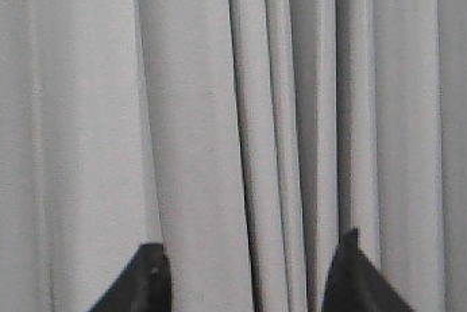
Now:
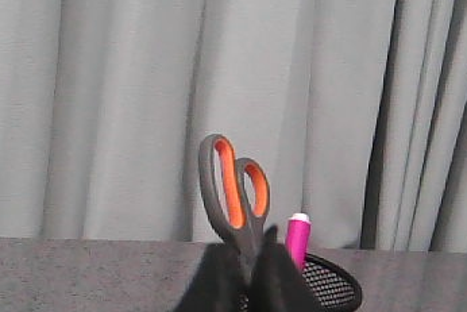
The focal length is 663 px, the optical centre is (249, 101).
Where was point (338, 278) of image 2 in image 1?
out of view
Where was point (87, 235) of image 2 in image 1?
out of view
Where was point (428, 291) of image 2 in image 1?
out of view
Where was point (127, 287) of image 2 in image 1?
out of view
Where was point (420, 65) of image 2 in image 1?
[284, 297]
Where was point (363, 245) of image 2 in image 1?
out of view
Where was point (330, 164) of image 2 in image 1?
out of view
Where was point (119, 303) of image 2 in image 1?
out of view
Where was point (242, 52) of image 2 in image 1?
out of view
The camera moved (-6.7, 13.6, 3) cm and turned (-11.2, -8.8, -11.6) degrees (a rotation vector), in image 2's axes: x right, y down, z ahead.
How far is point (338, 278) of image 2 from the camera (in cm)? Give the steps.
Match in image 1: out of view, so can't triangulate
Depth ≈ 45.1 cm
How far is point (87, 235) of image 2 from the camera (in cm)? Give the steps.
Match in image 1: out of view, so can't triangulate
Depth ≈ 67.0 cm
